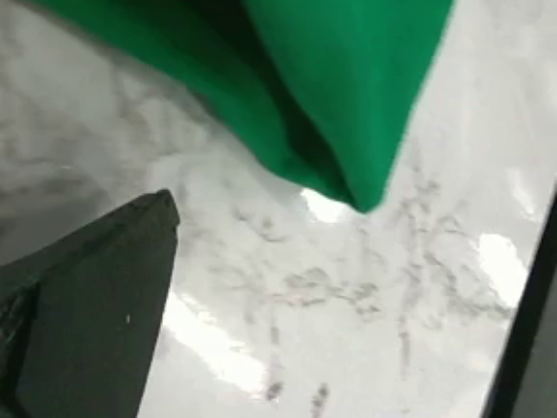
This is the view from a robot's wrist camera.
Q1. closer one? the point at x=490, y=415 / the point at x=354, y=337
A1. The point at x=354, y=337.

Q2. How much distance separates the camera from the point at x=325, y=186? (in inches)
A2. 7.8 in.

Q3. How far back from the lens is the point at x=519, y=250? (in inches)
A3. 14.4 in.

